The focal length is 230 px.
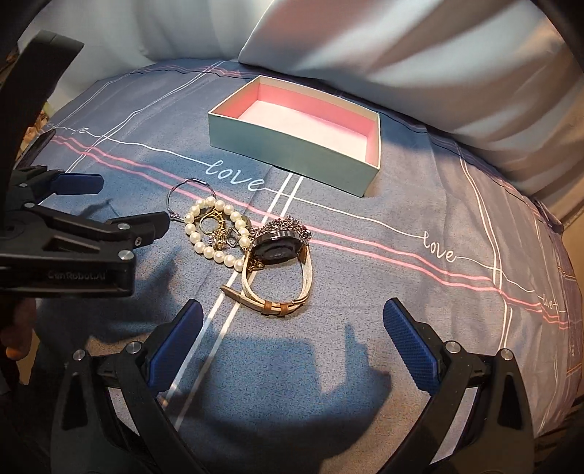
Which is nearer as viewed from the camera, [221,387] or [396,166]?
[221,387]

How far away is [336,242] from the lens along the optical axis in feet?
0.682

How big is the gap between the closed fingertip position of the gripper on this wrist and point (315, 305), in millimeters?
46

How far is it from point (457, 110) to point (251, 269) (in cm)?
46.7

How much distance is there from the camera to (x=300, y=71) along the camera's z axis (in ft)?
1.170

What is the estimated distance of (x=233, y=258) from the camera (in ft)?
0.571

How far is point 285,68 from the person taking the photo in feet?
1.193

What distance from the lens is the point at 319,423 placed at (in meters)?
0.112

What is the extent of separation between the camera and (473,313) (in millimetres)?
176

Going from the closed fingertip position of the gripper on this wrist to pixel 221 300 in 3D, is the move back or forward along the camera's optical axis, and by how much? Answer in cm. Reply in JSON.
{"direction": "forward", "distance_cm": 2.7}

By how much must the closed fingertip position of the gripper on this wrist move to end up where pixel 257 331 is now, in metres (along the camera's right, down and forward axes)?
(-0.025, 0.032, 0.017)

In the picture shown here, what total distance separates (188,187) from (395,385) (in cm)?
26.3

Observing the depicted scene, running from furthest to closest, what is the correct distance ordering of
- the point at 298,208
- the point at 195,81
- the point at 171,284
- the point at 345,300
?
the point at 195,81 → the point at 298,208 → the point at 345,300 → the point at 171,284

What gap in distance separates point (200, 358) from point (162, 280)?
0.066 m

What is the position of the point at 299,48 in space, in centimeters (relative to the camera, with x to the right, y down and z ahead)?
(1.4, -32.9, 29.3)

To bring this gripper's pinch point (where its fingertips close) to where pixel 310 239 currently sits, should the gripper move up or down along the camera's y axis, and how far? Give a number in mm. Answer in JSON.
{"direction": "up", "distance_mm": 33}

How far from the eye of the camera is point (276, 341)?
5.70 inches

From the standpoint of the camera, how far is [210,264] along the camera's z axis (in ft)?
0.565

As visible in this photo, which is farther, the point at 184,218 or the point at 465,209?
the point at 465,209

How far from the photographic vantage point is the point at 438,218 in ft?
0.810

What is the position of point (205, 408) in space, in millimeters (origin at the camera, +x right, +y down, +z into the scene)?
(-56, 114, 107)

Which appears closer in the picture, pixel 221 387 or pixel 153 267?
pixel 221 387

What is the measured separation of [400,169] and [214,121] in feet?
0.849

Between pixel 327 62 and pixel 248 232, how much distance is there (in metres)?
0.335

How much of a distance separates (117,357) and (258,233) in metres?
0.155

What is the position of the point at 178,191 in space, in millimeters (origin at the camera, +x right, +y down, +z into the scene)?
(-114, -44, 204)

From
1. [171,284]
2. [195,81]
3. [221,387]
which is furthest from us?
[195,81]
